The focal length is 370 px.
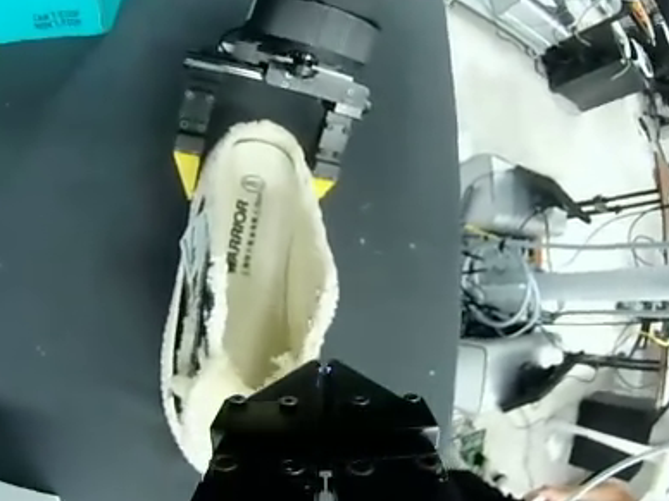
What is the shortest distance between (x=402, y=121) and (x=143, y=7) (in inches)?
11.06

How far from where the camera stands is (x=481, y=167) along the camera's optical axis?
1012 mm

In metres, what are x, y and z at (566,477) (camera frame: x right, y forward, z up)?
(1.519, 1.668, -1.497)

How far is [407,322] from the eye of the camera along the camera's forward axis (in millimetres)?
333

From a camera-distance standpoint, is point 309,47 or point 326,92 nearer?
point 309,47

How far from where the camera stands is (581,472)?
1.736 m

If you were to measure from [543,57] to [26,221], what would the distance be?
2.357 metres

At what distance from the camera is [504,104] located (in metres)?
1.572

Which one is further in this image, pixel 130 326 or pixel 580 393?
pixel 580 393

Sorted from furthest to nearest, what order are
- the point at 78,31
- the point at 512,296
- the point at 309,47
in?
the point at 512,296 → the point at 78,31 → the point at 309,47

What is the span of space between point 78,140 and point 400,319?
31.7 cm

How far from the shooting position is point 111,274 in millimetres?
229

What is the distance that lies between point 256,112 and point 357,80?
114 millimetres

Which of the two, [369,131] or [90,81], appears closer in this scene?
[90,81]

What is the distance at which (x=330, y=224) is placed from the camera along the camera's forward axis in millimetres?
307

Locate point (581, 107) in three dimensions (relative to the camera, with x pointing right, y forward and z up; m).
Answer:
(1.550, 1.754, 0.865)

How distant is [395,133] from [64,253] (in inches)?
12.40

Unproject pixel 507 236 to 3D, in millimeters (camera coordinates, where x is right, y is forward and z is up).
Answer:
(543, 1051, 39)

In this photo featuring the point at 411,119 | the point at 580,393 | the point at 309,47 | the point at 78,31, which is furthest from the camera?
the point at 580,393

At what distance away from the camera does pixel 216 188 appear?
22.7 centimetres

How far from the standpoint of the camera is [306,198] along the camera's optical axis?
23.6 centimetres

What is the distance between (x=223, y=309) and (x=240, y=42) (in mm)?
168

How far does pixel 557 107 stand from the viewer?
1846 millimetres
